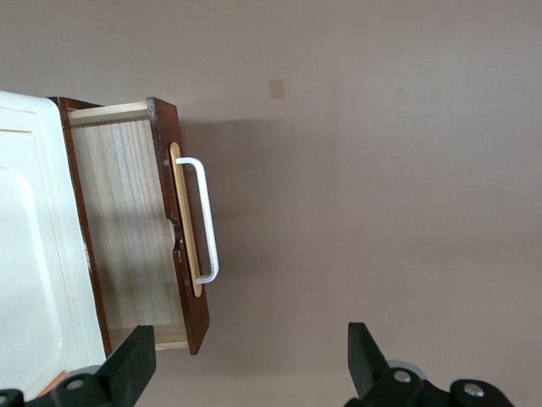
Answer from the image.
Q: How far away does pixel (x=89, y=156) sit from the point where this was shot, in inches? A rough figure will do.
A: 16
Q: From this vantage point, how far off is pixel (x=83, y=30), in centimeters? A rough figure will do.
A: 53
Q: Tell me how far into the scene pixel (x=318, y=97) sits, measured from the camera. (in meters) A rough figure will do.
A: 0.53
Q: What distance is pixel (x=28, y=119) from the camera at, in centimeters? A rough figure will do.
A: 32
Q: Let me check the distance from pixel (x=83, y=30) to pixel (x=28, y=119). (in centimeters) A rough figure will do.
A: 30
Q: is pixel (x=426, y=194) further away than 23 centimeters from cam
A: Yes
